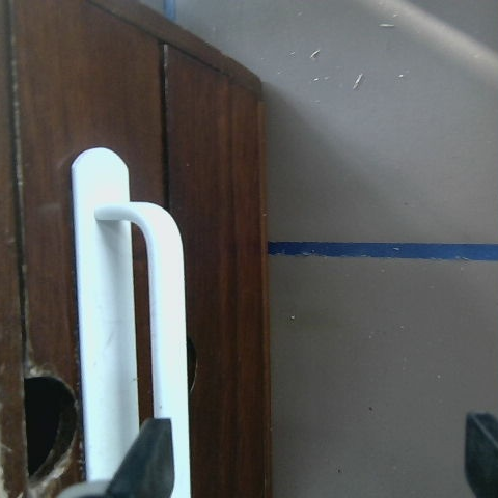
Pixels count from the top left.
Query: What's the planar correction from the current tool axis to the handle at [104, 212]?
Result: 7.9 centimetres to the left, 7.0 centimetres up
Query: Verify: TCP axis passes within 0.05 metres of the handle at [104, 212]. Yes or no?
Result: no
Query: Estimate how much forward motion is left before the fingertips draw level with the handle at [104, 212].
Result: ~2.9 centimetres
